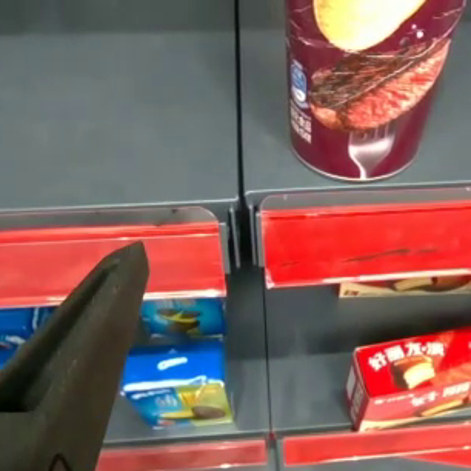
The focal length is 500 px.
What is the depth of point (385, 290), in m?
0.700
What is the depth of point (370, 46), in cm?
19.7
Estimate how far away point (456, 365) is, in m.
0.547
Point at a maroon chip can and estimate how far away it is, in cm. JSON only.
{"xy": [367, 45], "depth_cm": 19.7}
